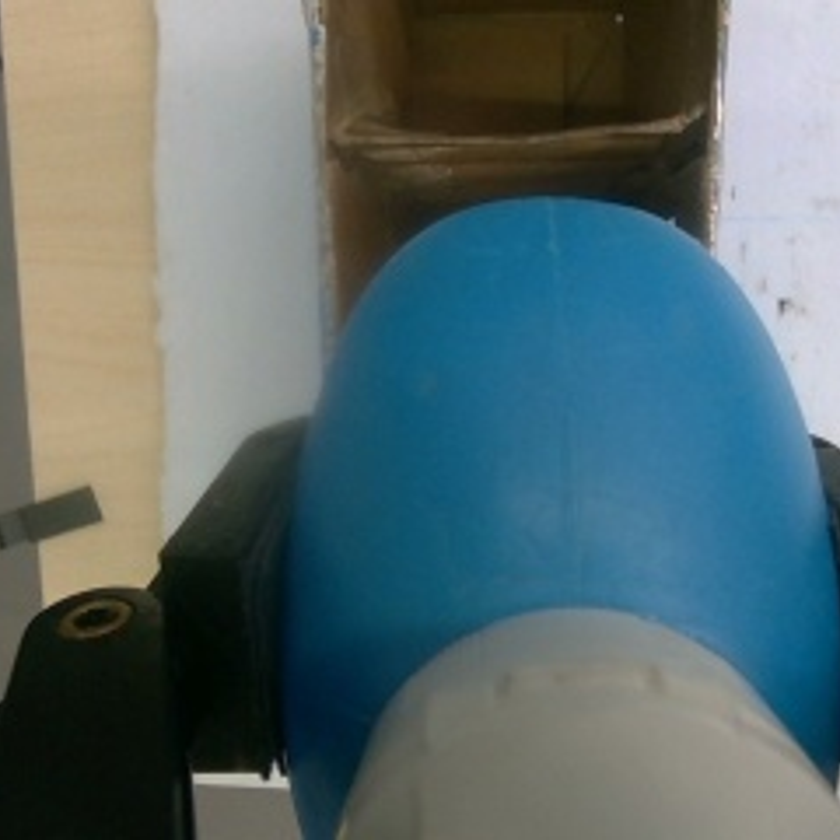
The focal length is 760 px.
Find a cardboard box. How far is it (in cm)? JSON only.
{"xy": [516, 96], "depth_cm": 35.0}
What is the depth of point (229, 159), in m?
0.372
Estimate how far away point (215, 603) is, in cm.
7.2
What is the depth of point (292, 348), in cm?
38.1
